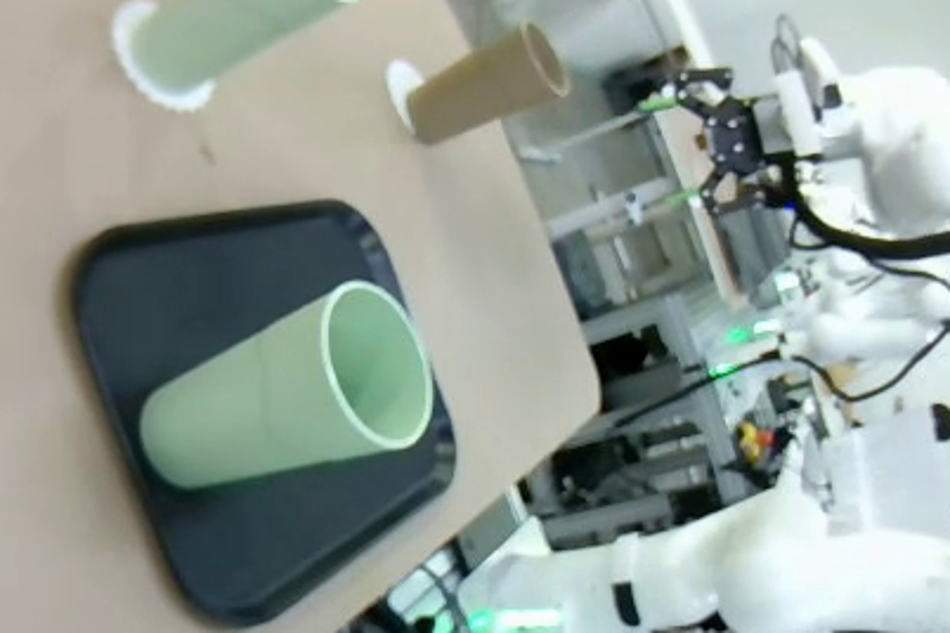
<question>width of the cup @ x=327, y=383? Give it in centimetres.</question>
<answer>approx. 7.2 cm</answer>
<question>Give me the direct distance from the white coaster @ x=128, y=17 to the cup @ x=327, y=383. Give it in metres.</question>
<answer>approx. 0.369 m</answer>
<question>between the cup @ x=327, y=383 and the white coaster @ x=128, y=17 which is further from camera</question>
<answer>the white coaster</answer>
